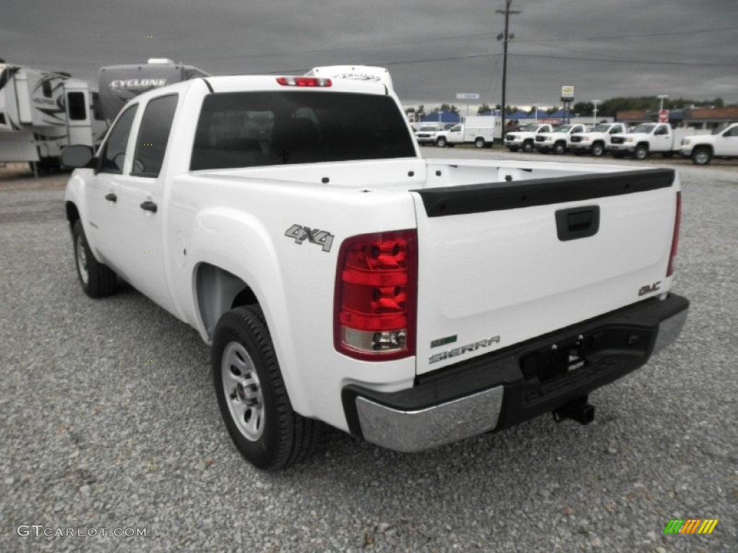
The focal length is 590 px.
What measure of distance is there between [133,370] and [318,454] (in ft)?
5.77

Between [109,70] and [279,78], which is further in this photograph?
[109,70]

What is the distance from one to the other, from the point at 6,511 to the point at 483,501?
210 cm

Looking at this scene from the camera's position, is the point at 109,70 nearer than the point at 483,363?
No

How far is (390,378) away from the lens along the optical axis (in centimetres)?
210

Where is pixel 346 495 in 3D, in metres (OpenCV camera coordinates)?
(-0.10, 1.00, 2.69)

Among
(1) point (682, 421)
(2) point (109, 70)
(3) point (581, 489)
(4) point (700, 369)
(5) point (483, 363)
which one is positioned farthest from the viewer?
(2) point (109, 70)

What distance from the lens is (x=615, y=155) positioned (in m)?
30.7

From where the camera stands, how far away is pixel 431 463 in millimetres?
2934

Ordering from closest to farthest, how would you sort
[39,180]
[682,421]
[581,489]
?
[581,489], [682,421], [39,180]

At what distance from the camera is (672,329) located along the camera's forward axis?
2.89m

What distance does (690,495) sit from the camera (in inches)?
104

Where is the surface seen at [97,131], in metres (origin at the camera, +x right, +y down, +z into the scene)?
(-9.78, -5.23, 21.27)

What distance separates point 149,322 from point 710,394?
13.8 ft

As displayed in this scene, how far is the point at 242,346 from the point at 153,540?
0.87 meters

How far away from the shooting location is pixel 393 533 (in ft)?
8.01

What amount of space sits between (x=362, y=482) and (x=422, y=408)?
92 cm

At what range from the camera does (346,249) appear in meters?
2.05

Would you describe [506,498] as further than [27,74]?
No

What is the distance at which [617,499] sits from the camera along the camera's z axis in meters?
2.63

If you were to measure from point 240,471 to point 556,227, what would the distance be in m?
1.87

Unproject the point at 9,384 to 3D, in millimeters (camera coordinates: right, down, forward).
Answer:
(-2368, 715, 3891)

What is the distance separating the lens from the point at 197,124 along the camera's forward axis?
3441 millimetres
